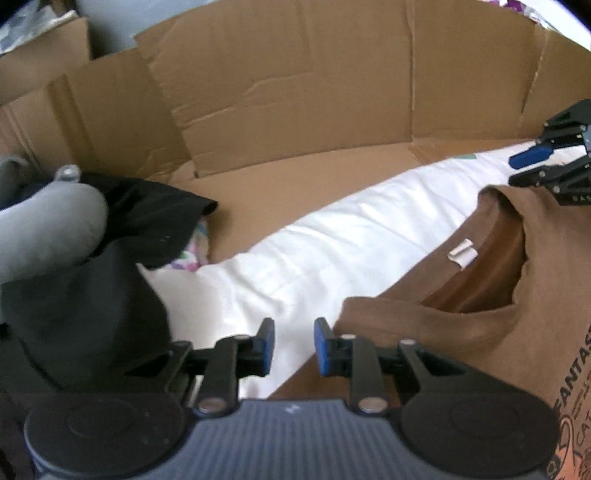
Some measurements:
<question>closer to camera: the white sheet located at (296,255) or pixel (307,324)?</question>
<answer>pixel (307,324)</answer>
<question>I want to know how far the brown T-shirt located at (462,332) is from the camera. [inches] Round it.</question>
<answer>about 6 inches</answer>
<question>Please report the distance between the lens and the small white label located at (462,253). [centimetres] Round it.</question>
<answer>about 17 centimetres</answer>
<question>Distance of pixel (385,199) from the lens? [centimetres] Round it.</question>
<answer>about 23 centimetres</answer>
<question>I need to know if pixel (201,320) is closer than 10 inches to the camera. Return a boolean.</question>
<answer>true</answer>
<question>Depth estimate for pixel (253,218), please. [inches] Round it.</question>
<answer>about 11 inches</answer>
